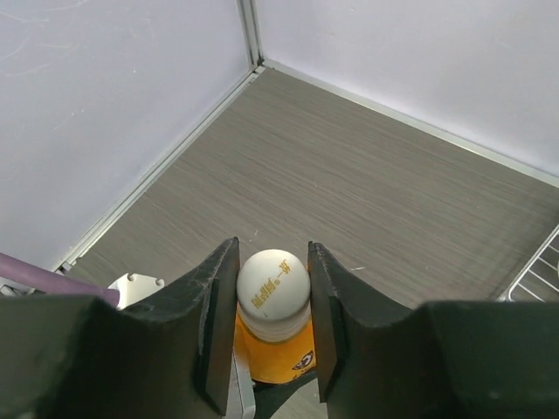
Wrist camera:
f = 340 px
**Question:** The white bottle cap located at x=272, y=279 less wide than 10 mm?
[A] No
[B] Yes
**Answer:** [A]

